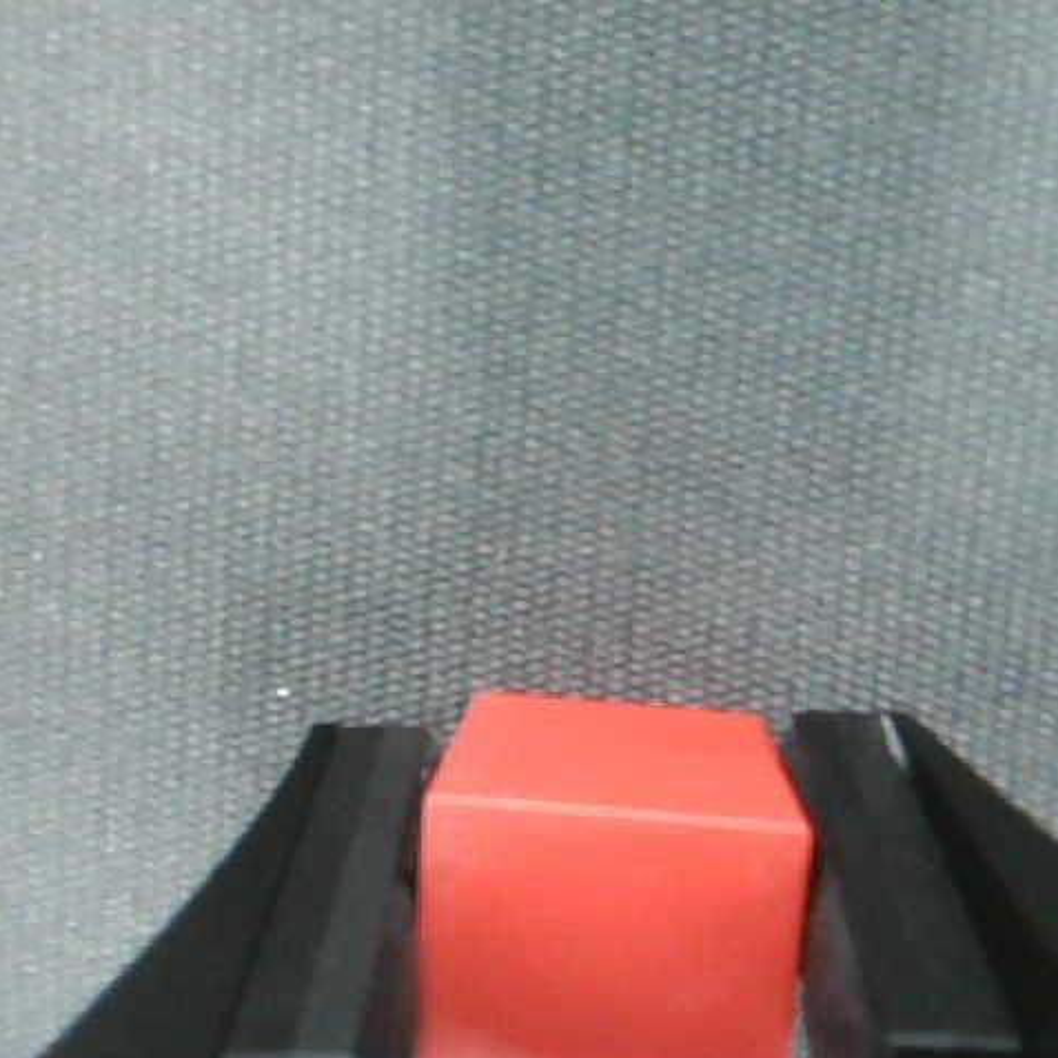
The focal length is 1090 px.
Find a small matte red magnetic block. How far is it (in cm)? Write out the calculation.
Position in the image: (613, 848)
Opposite edges: (420, 877), (805, 882)
Size in pixels = √((805 - 420)² + (882 - 877)²) = 385 px
Physical size ≈ 3.5 cm
Depth = focal length × physical size / size in pixels = 1090 × 3.5 / 385 = 9.9 cm
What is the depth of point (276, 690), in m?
0.140
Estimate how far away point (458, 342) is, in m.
0.135
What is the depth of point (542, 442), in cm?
13.6
